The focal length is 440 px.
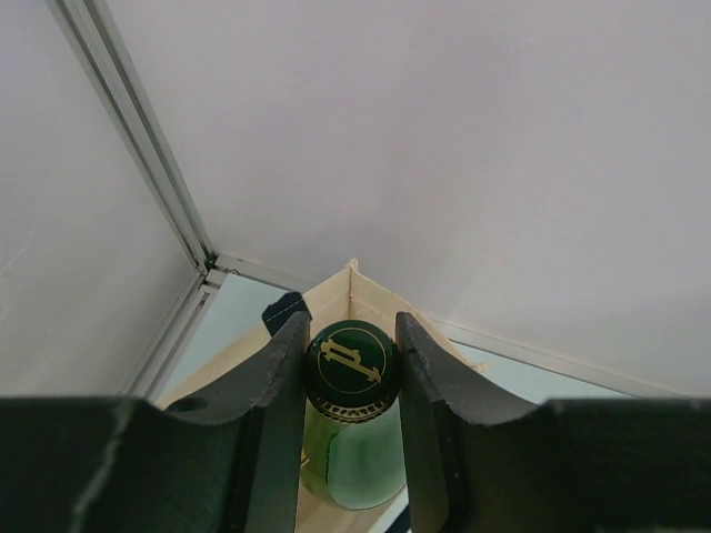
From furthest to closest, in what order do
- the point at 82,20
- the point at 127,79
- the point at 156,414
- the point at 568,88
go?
the point at 127,79 → the point at 82,20 → the point at 568,88 → the point at 156,414

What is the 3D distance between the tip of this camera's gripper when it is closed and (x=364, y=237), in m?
0.38

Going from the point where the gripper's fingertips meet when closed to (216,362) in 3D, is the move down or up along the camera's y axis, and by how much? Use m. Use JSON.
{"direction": "down", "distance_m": 0.055}

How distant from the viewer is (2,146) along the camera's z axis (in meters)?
0.35

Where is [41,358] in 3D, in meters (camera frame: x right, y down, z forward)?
(-0.329, 0.091, 0.446)

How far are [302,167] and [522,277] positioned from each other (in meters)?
0.27

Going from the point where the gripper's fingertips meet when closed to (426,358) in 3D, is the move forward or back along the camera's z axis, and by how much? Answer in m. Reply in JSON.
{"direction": "back", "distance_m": 0.048}

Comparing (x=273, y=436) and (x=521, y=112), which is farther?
(x=521, y=112)

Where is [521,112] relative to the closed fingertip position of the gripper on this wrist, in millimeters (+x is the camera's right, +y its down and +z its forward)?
(125, -137, 179)

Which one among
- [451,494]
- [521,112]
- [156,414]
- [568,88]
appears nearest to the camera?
[156,414]

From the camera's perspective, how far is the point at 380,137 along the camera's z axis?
393 millimetres

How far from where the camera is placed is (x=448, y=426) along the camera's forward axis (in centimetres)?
6.8

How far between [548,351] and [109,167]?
1.952ft

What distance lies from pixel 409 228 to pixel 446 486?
42.7 cm

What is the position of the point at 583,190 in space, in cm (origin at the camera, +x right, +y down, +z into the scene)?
(19.2, -6.8, 36.9)

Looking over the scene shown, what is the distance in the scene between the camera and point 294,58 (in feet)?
1.16

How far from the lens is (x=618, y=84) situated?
29.0 cm

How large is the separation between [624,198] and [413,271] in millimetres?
255

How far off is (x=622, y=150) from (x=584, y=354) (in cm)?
34.5

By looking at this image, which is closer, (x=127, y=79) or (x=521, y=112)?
(x=521, y=112)

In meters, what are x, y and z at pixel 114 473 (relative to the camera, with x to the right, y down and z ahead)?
(-0.020, 0.017, 0.036)

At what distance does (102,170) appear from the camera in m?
0.45

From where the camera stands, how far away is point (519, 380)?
1.921ft

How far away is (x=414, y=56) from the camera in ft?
1.05

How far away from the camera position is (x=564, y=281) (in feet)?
1.55

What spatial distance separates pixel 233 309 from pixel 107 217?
21.3 cm

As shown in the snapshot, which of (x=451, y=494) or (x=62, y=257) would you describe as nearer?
(x=451, y=494)
